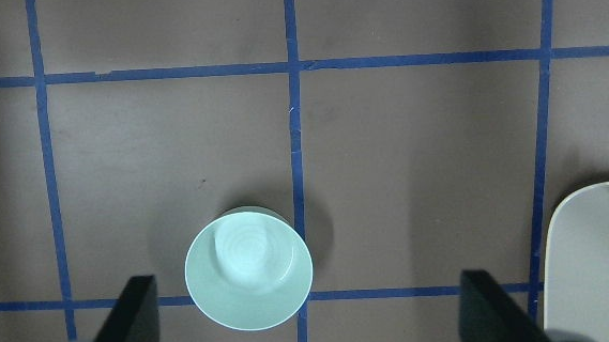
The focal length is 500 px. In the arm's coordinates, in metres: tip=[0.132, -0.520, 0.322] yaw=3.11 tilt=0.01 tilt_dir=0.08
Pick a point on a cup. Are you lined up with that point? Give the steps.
Cup: pixel (248, 262)
Where the gripper would land: (288, 130)
Error right in the picture ≈ -0.042 m
Error up in the picture ≈ -0.136 m
Picture right, in the arm's axes = (cos(yaw), sin(yaw)) = (cos(3.11), sin(3.11)) = (-1.000, 0.032)
Picture up, in the arm's axes = (-sin(yaw), cos(yaw)) = (-0.032, -1.000)
Move = error right · picture right + error up · picture up = -0.042 · (-1.000, 0.032) + (-0.136) · (-0.032, -1.000) = (0.046, 0.135) m
Goal = tip + move = (0.132, -0.520) + (0.046, 0.135) = (0.178, -0.385) m
Distance to move = √(0.046² + 0.135²) = 0.143 m
Lined up (within 0.02 m)? 0.143 ≥ 0.02, so no
